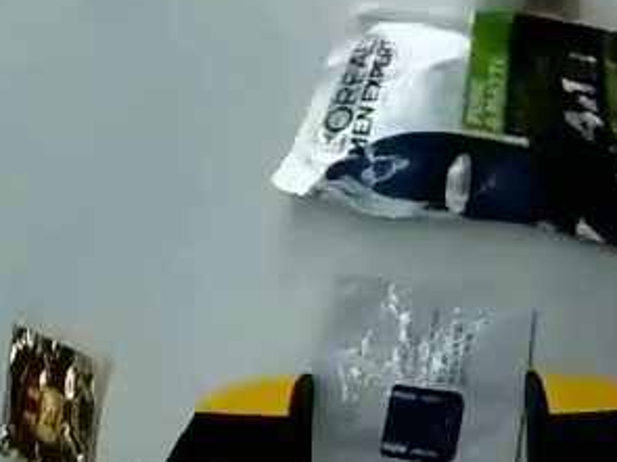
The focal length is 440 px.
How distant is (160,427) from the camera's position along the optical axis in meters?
0.144

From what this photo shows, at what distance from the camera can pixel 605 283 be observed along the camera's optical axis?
0.413 feet

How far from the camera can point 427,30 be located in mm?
188

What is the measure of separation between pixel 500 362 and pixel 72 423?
165 mm

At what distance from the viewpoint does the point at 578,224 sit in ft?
0.443

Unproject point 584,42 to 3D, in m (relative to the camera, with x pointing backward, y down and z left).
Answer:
(-0.164, -0.088, -0.126)

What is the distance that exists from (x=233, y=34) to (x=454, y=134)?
13.4 centimetres

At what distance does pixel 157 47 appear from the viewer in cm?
23.2

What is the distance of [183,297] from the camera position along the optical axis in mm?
162

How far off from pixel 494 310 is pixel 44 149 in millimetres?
241

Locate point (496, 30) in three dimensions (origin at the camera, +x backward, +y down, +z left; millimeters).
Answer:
(-176, -93, -85)

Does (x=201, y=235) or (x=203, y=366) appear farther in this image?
(x=201, y=235)

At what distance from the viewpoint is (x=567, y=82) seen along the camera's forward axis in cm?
15.8

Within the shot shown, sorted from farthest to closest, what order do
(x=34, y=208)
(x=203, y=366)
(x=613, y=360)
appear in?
(x=34, y=208) > (x=203, y=366) > (x=613, y=360)

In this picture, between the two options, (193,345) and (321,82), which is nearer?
(193,345)

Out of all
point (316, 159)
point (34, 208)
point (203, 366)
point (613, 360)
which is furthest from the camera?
point (34, 208)

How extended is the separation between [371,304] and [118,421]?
108 millimetres

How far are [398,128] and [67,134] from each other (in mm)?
181

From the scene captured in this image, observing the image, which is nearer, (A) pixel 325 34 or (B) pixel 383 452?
(B) pixel 383 452

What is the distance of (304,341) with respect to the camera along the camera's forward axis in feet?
0.476

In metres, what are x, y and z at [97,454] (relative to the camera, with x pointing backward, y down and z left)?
(-0.144, 0.087, 0.087)

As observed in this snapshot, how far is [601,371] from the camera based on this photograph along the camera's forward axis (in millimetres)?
115

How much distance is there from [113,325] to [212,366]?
0.158ft
